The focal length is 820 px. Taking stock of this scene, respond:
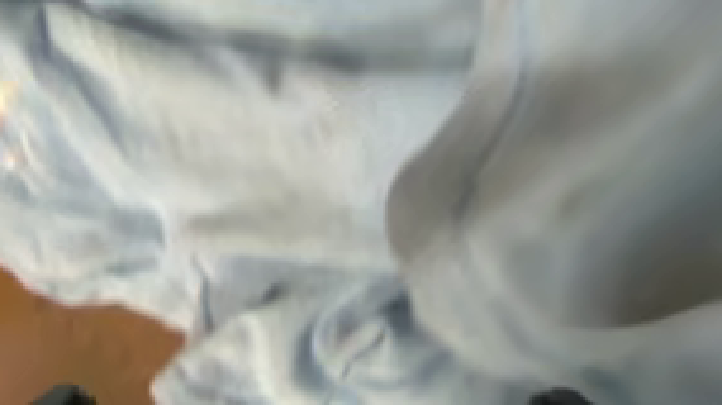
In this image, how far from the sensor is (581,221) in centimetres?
10.0

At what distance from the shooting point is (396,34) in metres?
0.152

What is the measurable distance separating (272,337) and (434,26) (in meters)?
0.088

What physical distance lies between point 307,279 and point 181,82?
2.26 inches

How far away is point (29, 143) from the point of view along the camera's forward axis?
254mm

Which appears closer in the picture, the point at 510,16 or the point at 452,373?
the point at 510,16

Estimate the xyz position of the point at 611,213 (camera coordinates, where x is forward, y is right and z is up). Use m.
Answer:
(0.098, 0.029, -0.001)

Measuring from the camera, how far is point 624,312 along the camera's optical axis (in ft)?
0.350

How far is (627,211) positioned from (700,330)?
4.0 cm

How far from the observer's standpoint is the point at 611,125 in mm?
92

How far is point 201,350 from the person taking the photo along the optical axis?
0.701ft

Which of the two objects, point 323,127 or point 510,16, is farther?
point 323,127

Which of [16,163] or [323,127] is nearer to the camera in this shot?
[323,127]

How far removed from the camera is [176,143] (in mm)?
213

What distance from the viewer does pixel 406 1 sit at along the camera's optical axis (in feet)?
0.479

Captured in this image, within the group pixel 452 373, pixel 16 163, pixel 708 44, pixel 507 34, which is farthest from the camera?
pixel 16 163

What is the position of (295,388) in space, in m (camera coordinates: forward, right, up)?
(0.200, -0.016, -0.044)

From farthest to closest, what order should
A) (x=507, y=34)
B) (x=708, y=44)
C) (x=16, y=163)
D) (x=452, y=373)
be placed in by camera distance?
1. (x=16, y=163)
2. (x=452, y=373)
3. (x=507, y=34)
4. (x=708, y=44)

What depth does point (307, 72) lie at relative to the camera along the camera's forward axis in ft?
0.545

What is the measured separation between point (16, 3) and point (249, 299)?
0.365 ft

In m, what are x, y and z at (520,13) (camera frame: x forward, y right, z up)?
(0.099, 0.019, 0.023)

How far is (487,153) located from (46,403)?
59 mm

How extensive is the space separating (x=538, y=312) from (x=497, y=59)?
0.109 ft
